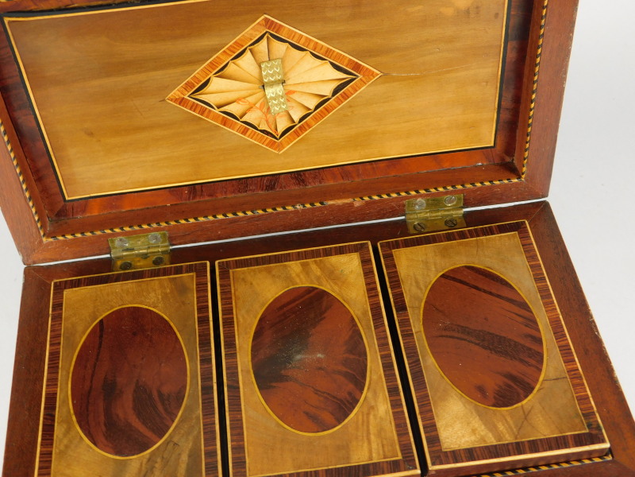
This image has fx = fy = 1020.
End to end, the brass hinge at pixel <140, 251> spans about 0.03 meters.
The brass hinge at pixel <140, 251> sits 0.54 meters from the camera.
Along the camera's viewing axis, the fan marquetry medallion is 0.49 meters out.
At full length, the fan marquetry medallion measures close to 0.10 meters.
